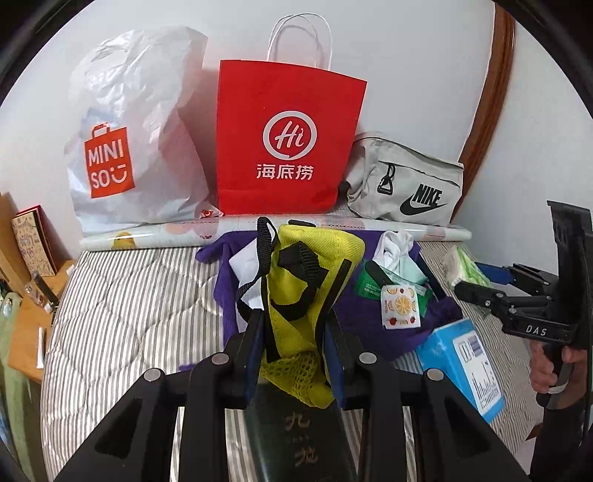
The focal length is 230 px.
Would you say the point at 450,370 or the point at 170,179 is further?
the point at 170,179

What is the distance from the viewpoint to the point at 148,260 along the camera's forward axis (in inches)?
11.91

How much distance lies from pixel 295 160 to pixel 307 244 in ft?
0.934

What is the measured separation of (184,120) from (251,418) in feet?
1.259

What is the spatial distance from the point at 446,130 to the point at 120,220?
31.43 inches

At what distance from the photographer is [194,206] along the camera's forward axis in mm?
341

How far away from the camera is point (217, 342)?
244 millimetres

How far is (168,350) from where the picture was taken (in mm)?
222

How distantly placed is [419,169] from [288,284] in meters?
0.440

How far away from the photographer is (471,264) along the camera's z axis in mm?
181

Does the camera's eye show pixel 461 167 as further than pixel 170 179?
Yes

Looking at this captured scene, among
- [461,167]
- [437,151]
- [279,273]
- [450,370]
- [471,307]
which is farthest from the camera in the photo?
[437,151]

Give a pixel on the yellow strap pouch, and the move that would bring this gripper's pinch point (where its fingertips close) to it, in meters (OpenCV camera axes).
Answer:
(307, 281), offset (0.007, -0.023, -0.026)

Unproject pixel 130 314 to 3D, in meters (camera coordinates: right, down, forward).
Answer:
(-0.214, 0.076, 0.238)

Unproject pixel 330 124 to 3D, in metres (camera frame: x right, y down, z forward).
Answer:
(0.061, -0.212, 0.314)

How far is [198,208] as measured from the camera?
0.350m

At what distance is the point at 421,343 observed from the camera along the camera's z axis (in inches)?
9.73

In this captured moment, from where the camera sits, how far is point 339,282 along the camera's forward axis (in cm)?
10.0
